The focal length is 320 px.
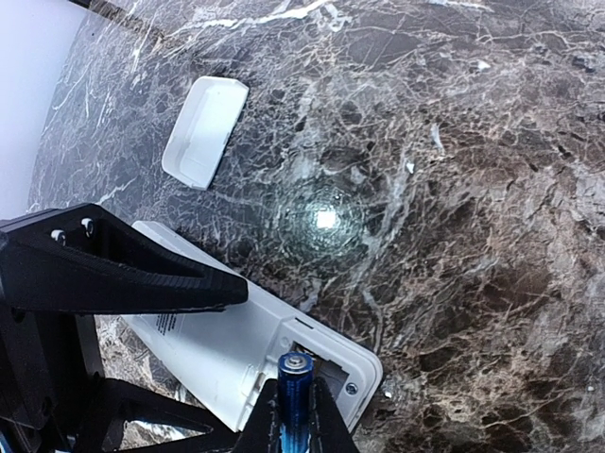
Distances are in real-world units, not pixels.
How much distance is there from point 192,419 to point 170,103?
0.598 feet

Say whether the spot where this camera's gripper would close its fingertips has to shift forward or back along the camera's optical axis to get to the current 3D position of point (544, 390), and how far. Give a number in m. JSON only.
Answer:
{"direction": "back", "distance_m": 0.028}

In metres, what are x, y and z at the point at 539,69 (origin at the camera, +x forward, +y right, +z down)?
(0.075, 0.080, -0.051)

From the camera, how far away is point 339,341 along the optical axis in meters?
0.10

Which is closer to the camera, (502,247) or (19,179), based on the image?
(502,247)

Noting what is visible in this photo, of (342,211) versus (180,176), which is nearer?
(342,211)

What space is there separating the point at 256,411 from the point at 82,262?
0.204 feet

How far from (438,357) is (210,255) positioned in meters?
0.11

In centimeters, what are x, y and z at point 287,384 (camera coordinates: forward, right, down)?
(8.5, -0.2, 4.5)

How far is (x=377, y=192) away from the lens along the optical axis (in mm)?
105

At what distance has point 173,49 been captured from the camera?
20.4 centimetres

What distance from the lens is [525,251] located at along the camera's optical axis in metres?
0.08

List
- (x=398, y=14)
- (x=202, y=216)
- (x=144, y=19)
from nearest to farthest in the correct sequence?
(x=398, y=14) → (x=202, y=216) → (x=144, y=19)

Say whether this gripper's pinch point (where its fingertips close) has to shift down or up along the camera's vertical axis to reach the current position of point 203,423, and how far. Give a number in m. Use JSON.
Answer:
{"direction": "down", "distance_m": 0.031}

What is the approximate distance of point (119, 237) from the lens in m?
0.11

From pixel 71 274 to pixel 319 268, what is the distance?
0.266 ft

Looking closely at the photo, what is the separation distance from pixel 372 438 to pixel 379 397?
0.02 meters

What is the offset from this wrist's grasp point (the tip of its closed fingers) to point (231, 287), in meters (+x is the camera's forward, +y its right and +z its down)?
(0.012, -0.021, -0.032)

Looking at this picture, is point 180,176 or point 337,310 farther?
point 180,176

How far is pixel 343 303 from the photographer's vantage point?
4.22 inches

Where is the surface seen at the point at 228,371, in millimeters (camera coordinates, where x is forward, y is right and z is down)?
(111, -24, 53)

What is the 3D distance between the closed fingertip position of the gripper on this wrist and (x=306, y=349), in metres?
0.01

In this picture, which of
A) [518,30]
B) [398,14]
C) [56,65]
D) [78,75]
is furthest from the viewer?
[56,65]

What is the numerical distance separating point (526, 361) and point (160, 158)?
206mm

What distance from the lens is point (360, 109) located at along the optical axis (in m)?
0.11

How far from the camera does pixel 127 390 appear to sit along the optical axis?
0.417 feet

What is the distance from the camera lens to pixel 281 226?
4.97 inches
